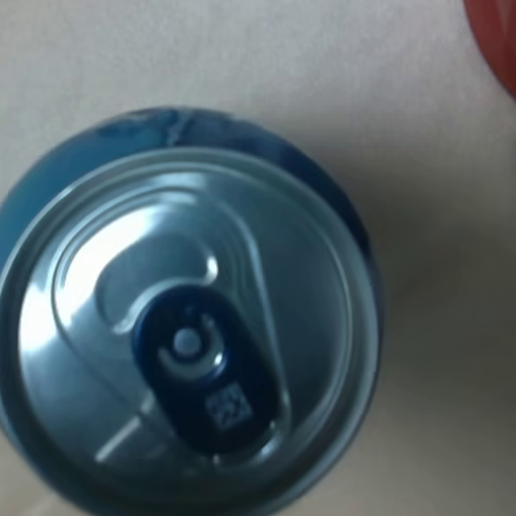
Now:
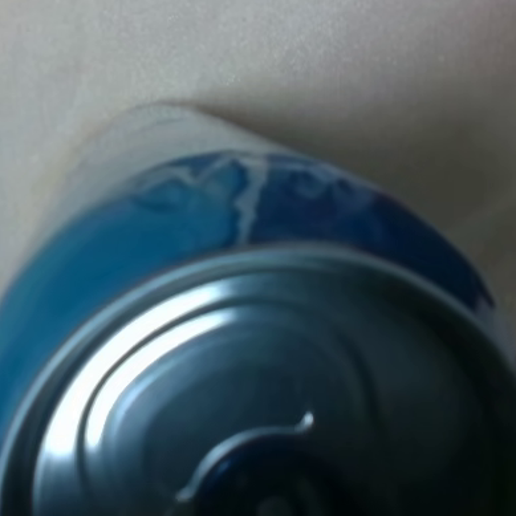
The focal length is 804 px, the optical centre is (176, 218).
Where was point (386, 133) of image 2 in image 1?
[343, 158]
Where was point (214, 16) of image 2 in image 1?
[194, 56]
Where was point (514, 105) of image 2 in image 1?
[454, 136]
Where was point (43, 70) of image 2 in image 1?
[47, 99]
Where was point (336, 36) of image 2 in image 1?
[298, 74]
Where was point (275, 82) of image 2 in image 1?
[246, 113]
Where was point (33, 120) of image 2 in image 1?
[38, 140]
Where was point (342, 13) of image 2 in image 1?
[304, 56]
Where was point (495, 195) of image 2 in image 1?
[440, 215]
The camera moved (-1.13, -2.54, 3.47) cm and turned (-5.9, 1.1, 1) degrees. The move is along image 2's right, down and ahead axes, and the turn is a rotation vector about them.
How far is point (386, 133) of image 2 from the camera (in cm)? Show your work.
Match in image 1: (343, 158)
Lens distortion: small
With the camera's turn undone = (343, 158) rotated by (5.9, -1.1, -1) degrees = (327, 71)
Parallax in y = 71 - 133 = -62 px
Pixels from centre = 71 - 218 = -147 px
Depth = (focal length * move down - pixels from centre * move ahead) / parallax = (804 * (-2.54) - (-147) * 3.47) / (-62) = (-2042.16 - (-510.09)) / (-62) = -1532.07 / (-62) = 24.7 cm
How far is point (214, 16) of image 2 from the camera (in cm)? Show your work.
Match in image 1: (194, 56)
Lens distortion: small
With the camera's turn undone = (194, 56) rotated by (5.9, -1.1, -1) degrees = (175, -32)
Parallax in y = -32 - 16 = -48 px
Pixels from centre = -32 - 218 = -250 px
Depth = (focal length * move down - pixels from centre * move ahead) / parallax = (804 * (-2.54) - (-250) * 3.47) / (-48) = (-2042.16 - (-867.5)) / (-48) = -1174.66 / (-48) = 24.5 cm
